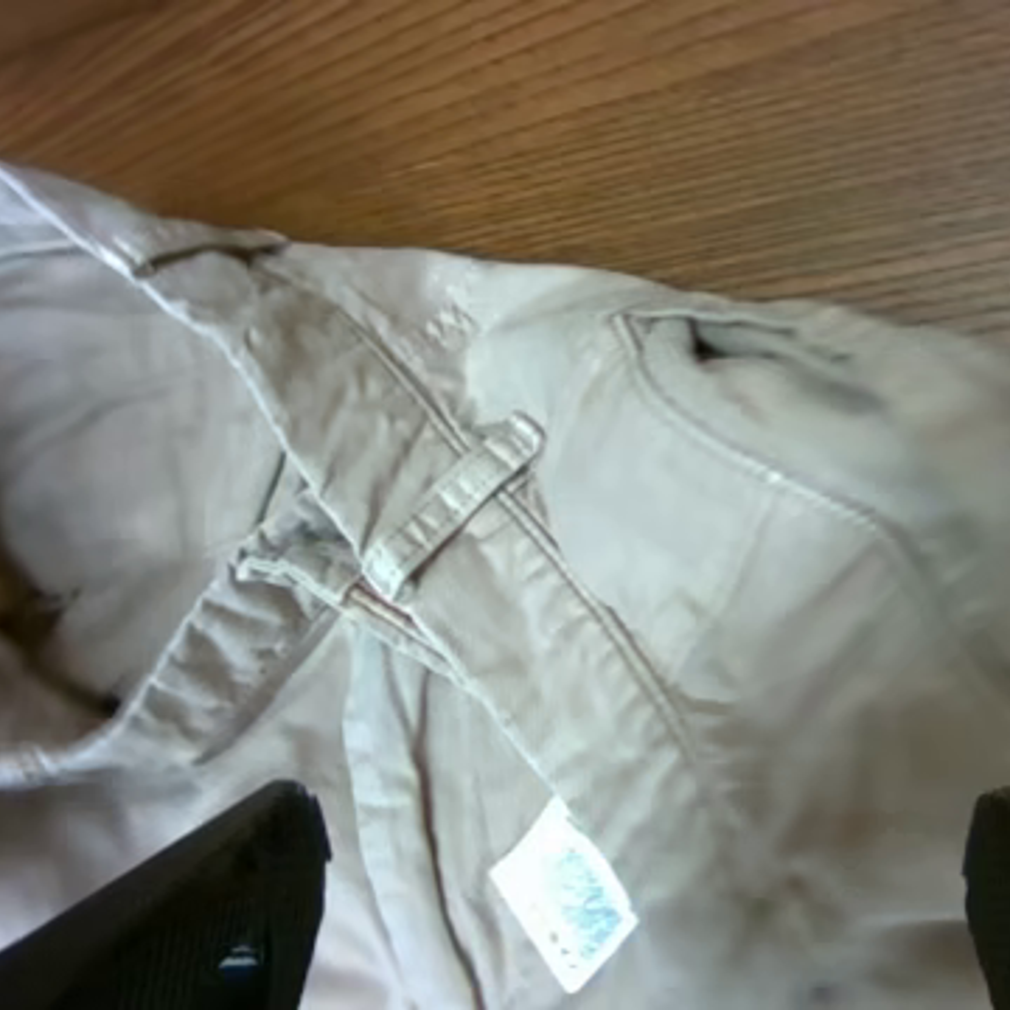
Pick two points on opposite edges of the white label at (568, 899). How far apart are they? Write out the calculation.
Actual size ≈ 3.5 cm
Edges: (524, 834), (607, 957)
Apparent size = sqrt((607 - 524)^2 + (957 - 834)^2) = 148 px
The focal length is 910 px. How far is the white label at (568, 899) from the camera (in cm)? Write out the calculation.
Distance from the camera = focal length * actual size / apparent size = 910 * 3.5 / 148 = 21.5 cm
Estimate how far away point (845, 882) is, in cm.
18.9
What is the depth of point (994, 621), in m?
0.184
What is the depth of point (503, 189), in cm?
25.8
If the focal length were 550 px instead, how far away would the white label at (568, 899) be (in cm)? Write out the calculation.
Distance from the camera = focal length * actual size / apparent size = 550 * 3.5 / 148 = 13.0 cm
